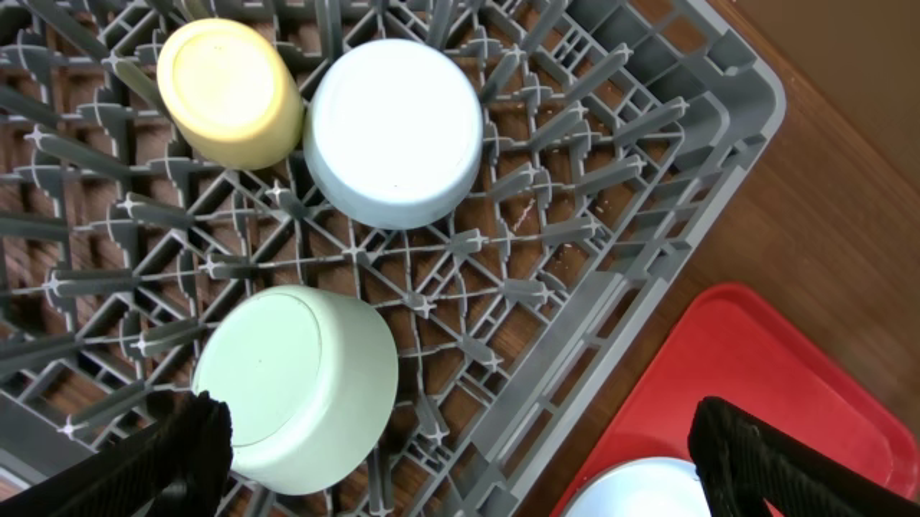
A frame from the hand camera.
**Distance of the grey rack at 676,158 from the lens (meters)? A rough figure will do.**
0.39 meters

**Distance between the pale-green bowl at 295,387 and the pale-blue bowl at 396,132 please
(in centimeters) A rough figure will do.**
15 centimeters

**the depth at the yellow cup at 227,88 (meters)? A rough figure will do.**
0.22 meters

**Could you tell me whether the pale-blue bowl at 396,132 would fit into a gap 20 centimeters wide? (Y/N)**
Y

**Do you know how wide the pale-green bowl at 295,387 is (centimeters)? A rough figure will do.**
11 centimeters

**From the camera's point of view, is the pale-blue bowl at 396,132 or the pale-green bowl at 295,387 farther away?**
the pale-blue bowl

